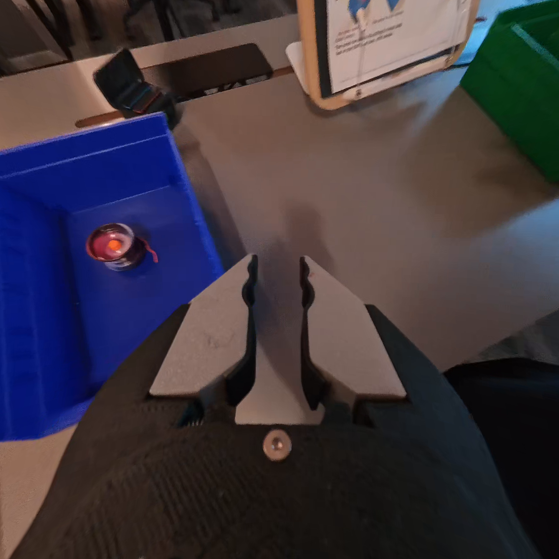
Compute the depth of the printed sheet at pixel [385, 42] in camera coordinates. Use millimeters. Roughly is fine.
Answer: around 369 millimeters
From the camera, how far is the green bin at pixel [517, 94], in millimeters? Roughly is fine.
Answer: around 397 millimeters
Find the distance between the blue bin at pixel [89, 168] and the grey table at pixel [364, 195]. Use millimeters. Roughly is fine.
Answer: around 390 millimeters
